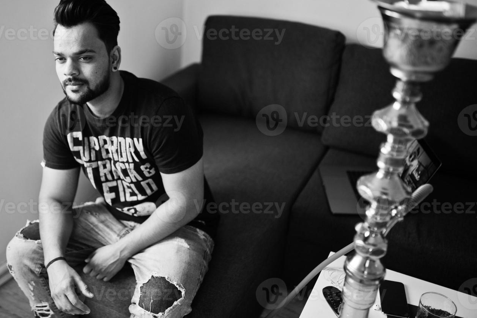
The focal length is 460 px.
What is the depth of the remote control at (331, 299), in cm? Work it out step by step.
Edges: (323, 287), (339, 314)
True size across the view ≈ 7.8 cm
Size in the image = sqrt((339 - 323)^2 + (314 - 287)^2) = 31 px
Depth = focal length * true size / size in the image = 460 * 7.8 / 31 = 115.7 cm
